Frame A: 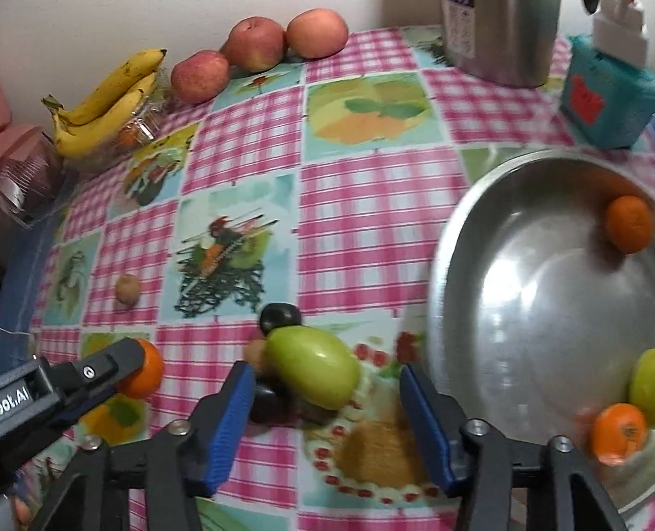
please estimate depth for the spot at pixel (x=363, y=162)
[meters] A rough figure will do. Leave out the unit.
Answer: 0.23
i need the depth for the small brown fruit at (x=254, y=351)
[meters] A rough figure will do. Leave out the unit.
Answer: 0.17
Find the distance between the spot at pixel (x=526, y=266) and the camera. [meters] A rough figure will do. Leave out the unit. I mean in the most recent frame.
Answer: 0.17
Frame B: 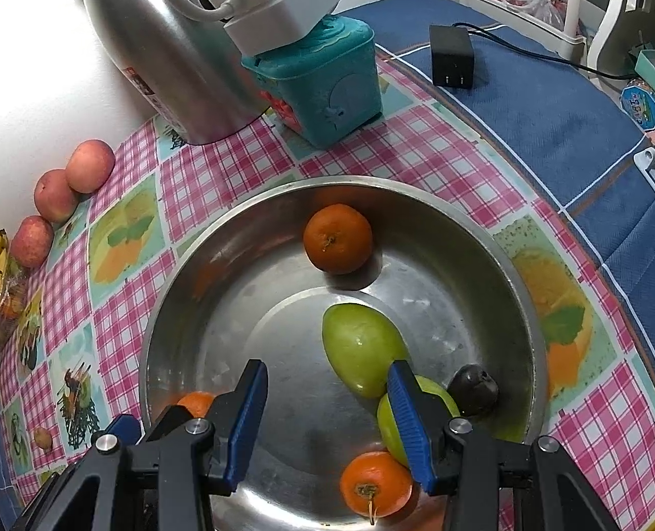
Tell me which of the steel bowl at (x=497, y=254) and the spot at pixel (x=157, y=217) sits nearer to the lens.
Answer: steel bowl at (x=497, y=254)
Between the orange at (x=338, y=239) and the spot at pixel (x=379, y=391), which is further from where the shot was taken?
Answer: orange at (x=338, y=239)
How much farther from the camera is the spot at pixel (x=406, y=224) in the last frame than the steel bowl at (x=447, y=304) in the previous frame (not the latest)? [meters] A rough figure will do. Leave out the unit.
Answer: 0.03
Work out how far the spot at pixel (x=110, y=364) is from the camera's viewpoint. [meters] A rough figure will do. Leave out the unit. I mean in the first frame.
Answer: 0.12
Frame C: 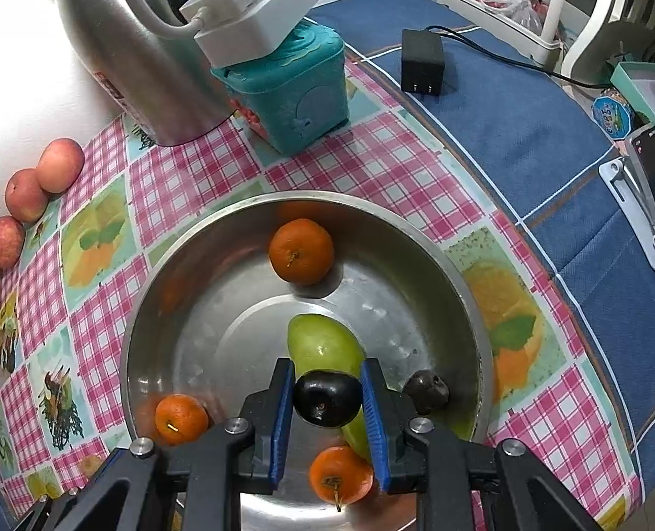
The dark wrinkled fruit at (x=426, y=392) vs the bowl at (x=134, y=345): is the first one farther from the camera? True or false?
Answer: False.
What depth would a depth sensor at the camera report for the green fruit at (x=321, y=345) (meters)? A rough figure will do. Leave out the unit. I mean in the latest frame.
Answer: 0.16
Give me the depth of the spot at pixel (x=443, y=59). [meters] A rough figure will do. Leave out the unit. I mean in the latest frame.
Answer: 0.21
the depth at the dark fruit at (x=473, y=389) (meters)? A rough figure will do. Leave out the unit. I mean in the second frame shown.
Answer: 0.13
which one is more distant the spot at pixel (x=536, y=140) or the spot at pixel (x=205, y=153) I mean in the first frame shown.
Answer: spot at pixel (x=205, y=153)
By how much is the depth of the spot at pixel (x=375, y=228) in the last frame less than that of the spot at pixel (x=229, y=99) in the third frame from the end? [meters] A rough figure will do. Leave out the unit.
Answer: 0.15
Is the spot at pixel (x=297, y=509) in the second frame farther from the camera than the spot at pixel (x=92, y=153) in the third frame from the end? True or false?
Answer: False.
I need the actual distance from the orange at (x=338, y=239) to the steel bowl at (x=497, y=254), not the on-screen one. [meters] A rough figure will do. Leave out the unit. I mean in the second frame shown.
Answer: 0.08
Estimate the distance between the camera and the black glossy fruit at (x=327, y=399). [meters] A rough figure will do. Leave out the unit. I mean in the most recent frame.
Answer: 0.10
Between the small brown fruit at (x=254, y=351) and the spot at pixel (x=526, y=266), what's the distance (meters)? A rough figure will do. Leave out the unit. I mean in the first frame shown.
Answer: 0.17
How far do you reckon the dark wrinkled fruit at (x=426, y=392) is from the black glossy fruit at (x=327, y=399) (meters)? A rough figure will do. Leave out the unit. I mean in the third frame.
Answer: 0.08
